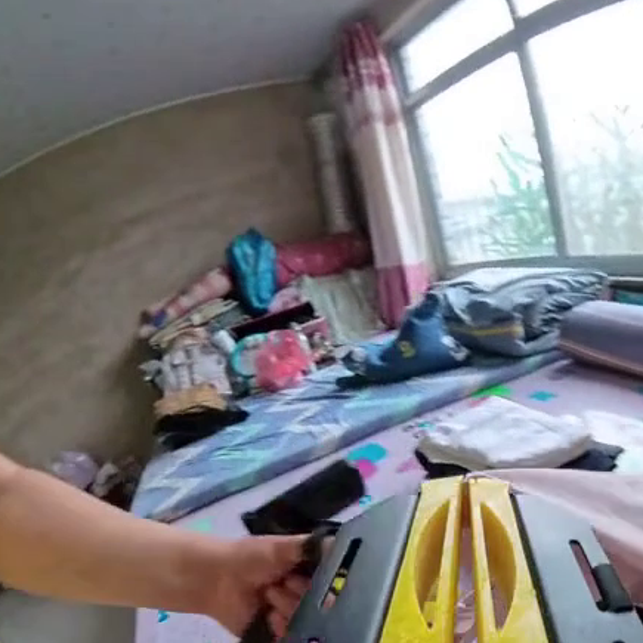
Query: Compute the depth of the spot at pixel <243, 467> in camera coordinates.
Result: Somewhere near 4.2 ft.
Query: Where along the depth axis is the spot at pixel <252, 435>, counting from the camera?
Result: Its depth is about 5.1 ft.
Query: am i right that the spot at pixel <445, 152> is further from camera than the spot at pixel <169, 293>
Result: No
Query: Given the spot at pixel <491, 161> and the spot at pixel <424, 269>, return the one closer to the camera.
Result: The spot at pixel <491, 161> is in front.
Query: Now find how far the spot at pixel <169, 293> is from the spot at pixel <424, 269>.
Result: Somewhere around 6.3 ft.
